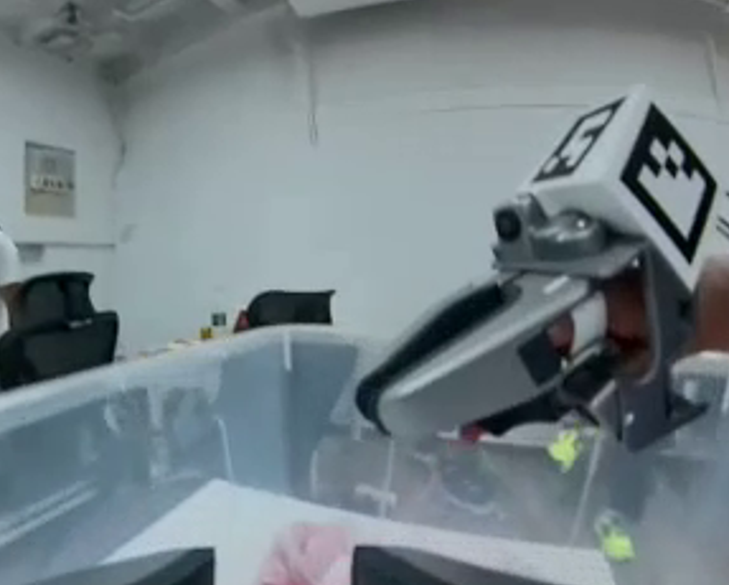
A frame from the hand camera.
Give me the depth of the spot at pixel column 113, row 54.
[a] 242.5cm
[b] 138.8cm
a
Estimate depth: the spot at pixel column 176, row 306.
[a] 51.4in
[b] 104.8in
b
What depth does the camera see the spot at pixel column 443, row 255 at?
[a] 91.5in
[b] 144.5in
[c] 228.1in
a
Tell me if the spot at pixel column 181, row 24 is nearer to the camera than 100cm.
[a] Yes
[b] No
b
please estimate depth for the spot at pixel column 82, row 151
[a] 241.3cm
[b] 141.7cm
a
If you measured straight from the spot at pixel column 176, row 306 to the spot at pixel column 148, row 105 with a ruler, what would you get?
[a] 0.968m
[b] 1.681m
b
